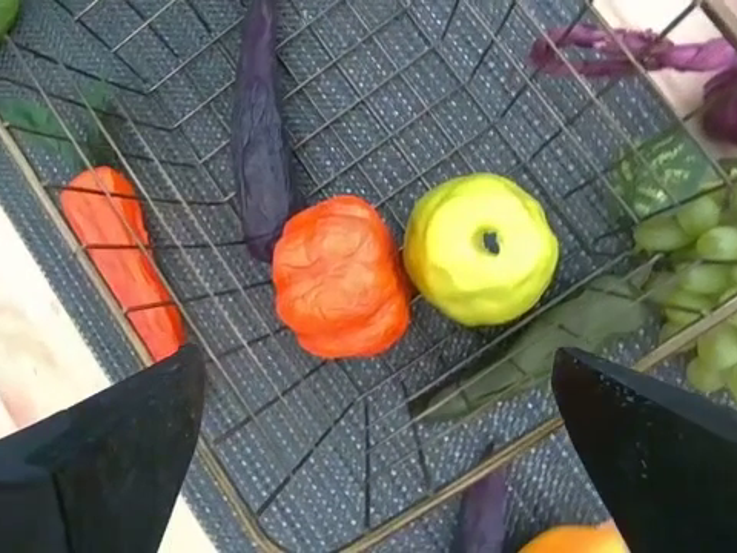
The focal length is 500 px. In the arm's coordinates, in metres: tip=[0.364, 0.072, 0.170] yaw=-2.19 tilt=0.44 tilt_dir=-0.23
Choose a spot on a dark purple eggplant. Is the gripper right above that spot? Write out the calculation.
Dark purple eggplant: at (482, 521)
Spot straight below the gripper: (408, 330)
Gap right in the image ≈ 0.037 m
Gap up in the image ≈ -0.100 m
Image right, in the arm's axes = (cos(yaw), sin(yaw)) = (cos(-2.19), sin(-2.19)) = (-0.580, -0.814)
Image up, in the arm's axes = (-sin(yaw), cos(yaw)) = (0.814, -0.580)
Move = gap right × image right + gap up × image up = 0.037 × (-0.580, -0.814) + (-0.100) × (0.814, -0.580) = (-0.103, 0.028) m
Target = tip + move = (0.364, 0.072) + (-0.103, 0.028) = (0.261, 0.100) m
Distance to move = √((-0.103)² + 0.028²) = 0.107 m
Lined up (within 0.02 m)? 0.107 ≥ 0.02, so no
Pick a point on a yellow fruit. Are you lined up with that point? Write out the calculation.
Yellow fruit: at (482, 243)
Spot straight below the gripper: (408, 330)
Gap right in the image ≈ 0.033 m
Gap up in the image ≈ 0.040 m
Image right, in the arm's axes = (cos(yaw), sin(yaw)) = (cos(-2.19), sin(-2.19)) = (-0.580, -0.814)
Image up, in the arm's axes = (-sin(yaw), cos(yaw)) = (0.814, -0.580)
Move = gap right × image right + gap up × image up = 0.033 × (-0.580, -0.814) + 0.040 × (0.814, -0.580) = (0.013, -0.050) m
Target = tip + move = (0.364, 0.072) + (0.013, -0.050) = (0.377, 0.022) m
Distance to move = √(0.013² + (-0.050)²) = 0.052 m
Lined up (within 0.02 m)? 0.052 ≥ 0.02, so no
